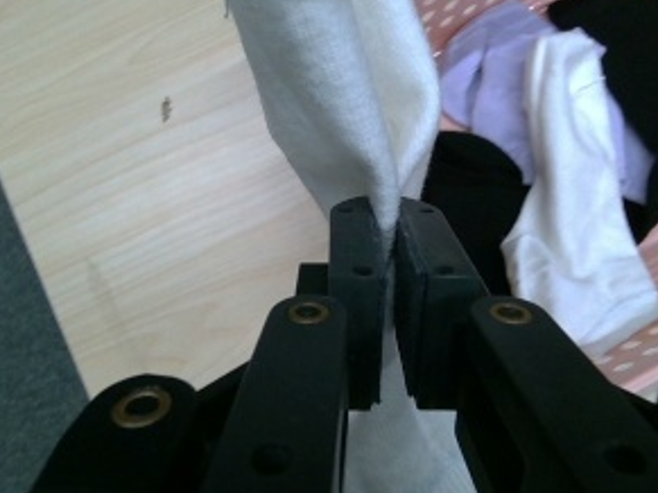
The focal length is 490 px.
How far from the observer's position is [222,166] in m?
0.302

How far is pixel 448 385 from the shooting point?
0.088 meters

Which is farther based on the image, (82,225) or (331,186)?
(82,225)

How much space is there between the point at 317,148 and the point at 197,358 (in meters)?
0.202

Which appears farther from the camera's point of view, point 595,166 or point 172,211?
point 172,211

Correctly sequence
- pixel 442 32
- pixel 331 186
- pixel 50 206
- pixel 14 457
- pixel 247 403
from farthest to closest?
pixel 14 457
pixel 50 206
pixel 442 32
pixel 331 186
pixel 247 403

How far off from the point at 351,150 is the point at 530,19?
237 mm

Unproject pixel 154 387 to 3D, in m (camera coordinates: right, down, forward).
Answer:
(-0.022, 0.018, 0.064)

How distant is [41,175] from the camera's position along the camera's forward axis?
0.309 m

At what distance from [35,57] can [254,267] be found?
0.197 m

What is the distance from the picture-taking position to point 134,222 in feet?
0.991

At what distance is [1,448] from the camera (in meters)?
0.939

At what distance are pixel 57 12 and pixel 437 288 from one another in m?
0.343

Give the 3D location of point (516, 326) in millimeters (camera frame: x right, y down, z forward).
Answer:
(28, 12, 73)

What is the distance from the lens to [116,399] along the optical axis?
0.063m

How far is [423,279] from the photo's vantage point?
84 mm

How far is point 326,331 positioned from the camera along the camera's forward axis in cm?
7.3

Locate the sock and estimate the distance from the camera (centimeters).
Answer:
[344,93], 10.1 centimeters
